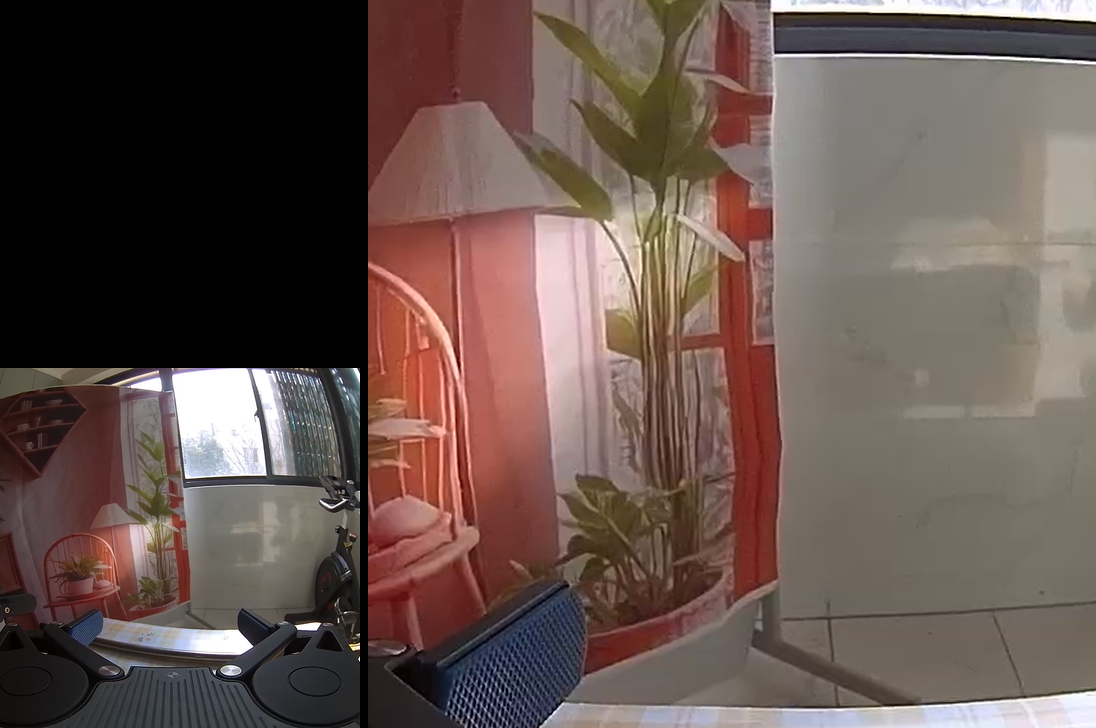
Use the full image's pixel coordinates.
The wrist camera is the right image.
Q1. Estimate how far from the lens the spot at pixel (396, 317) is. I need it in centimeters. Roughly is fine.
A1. 97 centimeters

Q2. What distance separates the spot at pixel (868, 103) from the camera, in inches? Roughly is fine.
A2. 58 inches

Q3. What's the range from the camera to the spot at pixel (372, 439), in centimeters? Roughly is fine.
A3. 97 centimeters

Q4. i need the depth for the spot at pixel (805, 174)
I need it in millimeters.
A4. 1492 millimeters

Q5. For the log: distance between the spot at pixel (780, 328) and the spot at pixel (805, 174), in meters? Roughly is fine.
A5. 0.25 meters

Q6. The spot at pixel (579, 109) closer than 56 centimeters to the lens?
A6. Nope

